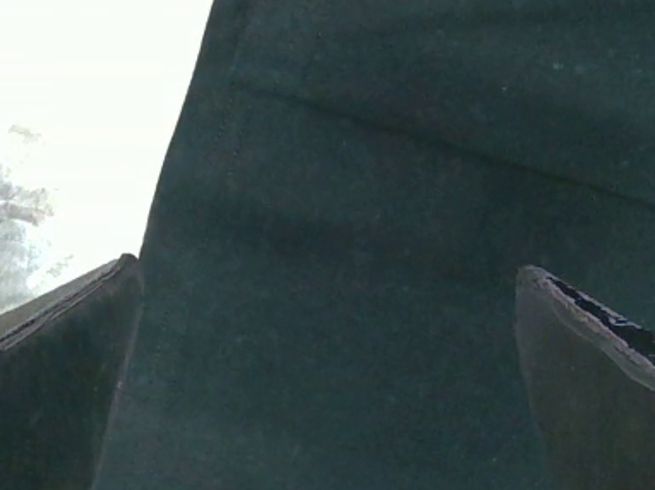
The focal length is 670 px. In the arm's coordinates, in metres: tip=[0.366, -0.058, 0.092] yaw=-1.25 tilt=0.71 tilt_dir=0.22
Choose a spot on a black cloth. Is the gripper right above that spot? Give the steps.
Black cloth: at (573, 31)
Going straight down, the gripper lands at: (316, 211)
Error right in the image ≈ 0.083 m
Error up in the image ≈ 0.060 m
Image right, in the arm's axes = (cos(yaw), sin(yaw)) = (cos(-1.25), sin(-1.25)) = (0.315, -0.949)
Image up, in the arm's axes = (-sin(yaw), cos(yaw)) = (0.949, 0.315)
Move = error right * image right + error up * image up = 0.083 * (0.315, -0.949) + 0.060 * (0.949, 0.315) = (0.083, -0.060) m
Target = tip + move = (0.366, -0.058) + (0.083, -0.060) = (0.449, -0.118) m
Length of the move = sqrt(0.083^2 + (-0.060)^2) = 0.102 m
Lined up (within 0.02 m)? 0.102 >= 0.02, so no
